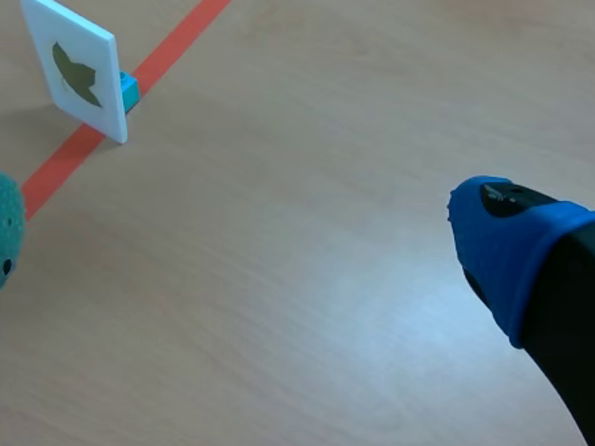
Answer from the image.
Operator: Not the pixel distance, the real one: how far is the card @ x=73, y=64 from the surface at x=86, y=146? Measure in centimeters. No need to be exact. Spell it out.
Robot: six centimetres
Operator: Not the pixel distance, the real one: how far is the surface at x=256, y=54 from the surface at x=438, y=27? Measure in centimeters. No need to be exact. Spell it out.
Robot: fifteen centimetres
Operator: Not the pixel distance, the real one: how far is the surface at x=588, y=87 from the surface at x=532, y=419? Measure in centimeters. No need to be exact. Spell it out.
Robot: twenty-six centimetres
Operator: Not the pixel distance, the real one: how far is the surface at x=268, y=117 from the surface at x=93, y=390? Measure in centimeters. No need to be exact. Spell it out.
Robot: twenty centimetres
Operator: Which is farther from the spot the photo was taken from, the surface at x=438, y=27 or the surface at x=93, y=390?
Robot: the surface at x=438, y=27
